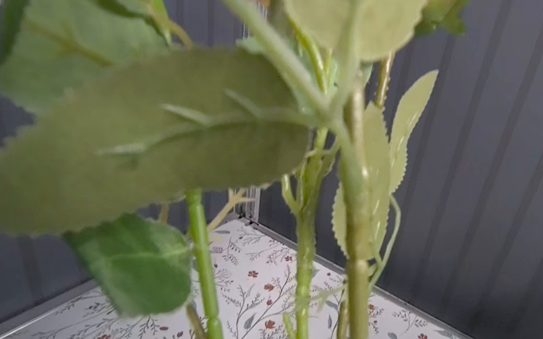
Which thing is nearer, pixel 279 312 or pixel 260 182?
pixel 260 182

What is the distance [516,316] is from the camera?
1.567ft

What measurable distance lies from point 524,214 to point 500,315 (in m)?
0.17

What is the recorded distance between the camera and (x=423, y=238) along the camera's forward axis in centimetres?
55.6

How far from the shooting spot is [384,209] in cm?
10.1

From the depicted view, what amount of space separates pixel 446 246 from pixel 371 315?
0.17m

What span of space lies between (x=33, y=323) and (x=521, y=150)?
2.195 ft

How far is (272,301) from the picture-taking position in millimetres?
547

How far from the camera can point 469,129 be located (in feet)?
1.55

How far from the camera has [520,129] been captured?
1.400 ft

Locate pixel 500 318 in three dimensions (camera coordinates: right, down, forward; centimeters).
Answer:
(37.7, 23.1, 49.5)

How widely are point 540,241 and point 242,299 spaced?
1.497ft

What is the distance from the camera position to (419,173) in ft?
1.76

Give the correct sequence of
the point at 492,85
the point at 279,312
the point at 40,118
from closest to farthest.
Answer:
1. the point at 40,118
2. the point at 492,85
3. the point at 279,312

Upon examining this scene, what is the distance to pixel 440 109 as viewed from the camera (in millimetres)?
493

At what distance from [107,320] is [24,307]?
0.376 ft

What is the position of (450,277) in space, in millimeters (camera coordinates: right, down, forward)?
(305, 173, 538)

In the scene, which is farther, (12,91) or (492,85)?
(492,85)

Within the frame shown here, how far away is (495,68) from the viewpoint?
0.43 meters

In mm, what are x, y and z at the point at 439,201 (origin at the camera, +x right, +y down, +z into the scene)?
(272, 48, 524)

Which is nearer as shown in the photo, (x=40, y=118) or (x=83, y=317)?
(x=40, y=118)

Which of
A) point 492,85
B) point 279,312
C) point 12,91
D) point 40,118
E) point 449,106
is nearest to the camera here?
point 40,118

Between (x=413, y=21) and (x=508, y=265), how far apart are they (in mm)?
554
